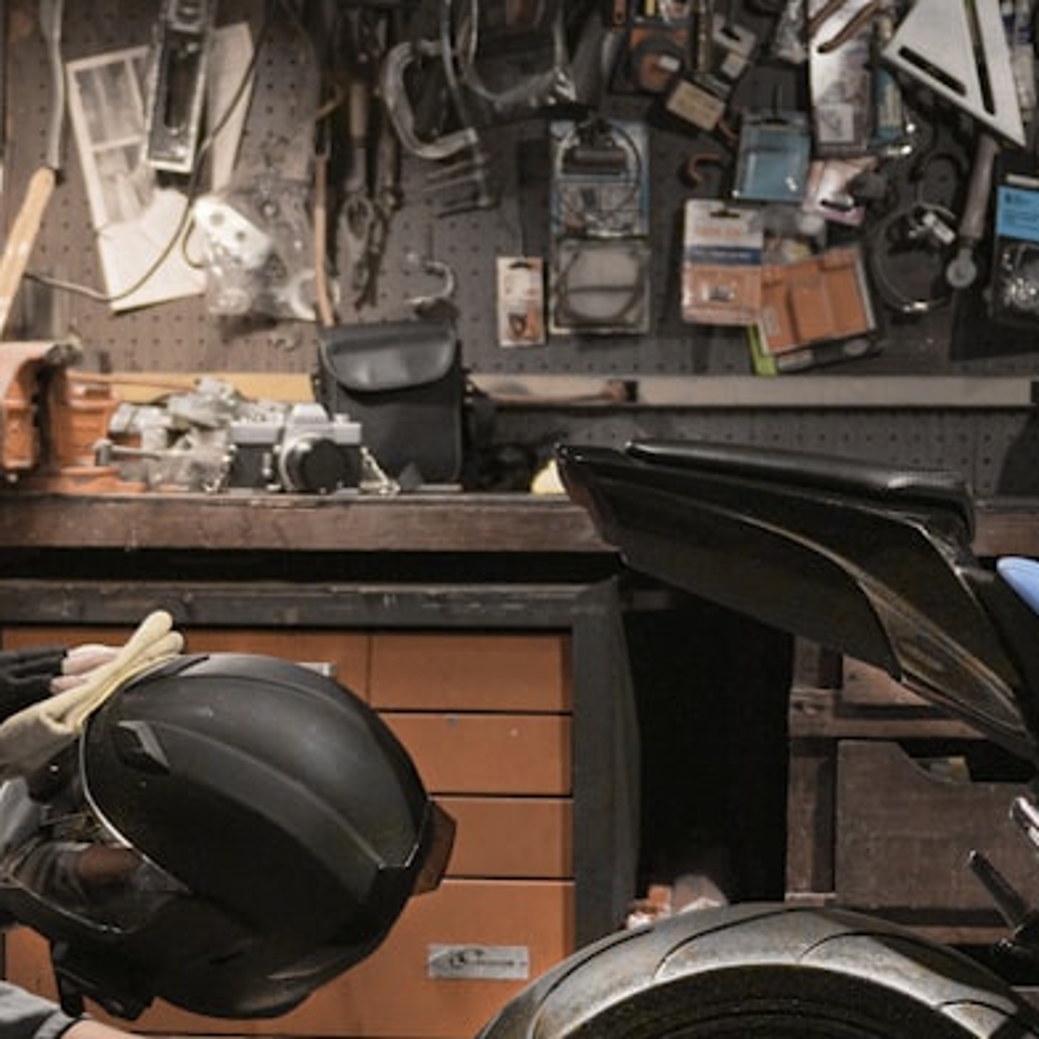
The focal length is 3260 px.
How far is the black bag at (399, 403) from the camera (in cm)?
411.3
